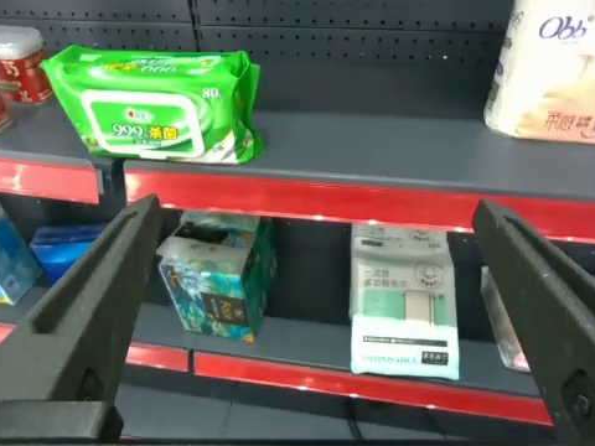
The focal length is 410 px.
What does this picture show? A two-jawed dark gripper reaches toward dark store shelves with red front edges, which hold packs of wipes, tissues and other packaged goods.
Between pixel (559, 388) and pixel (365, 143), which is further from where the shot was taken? pixel (365, 143)
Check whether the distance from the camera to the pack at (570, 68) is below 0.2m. no
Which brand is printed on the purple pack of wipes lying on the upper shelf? The pack of wipes on the upper shelf is green, not purple, and it has 999.9% printed on it.
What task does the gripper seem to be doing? Picking or stocking items on store shelves
